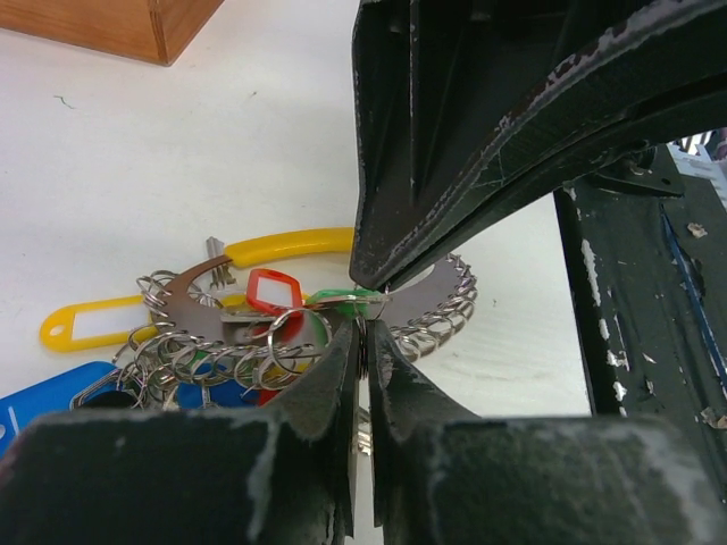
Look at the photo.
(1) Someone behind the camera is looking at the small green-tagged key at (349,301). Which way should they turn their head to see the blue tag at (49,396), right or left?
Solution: left
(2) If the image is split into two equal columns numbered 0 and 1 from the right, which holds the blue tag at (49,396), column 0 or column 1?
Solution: column 1
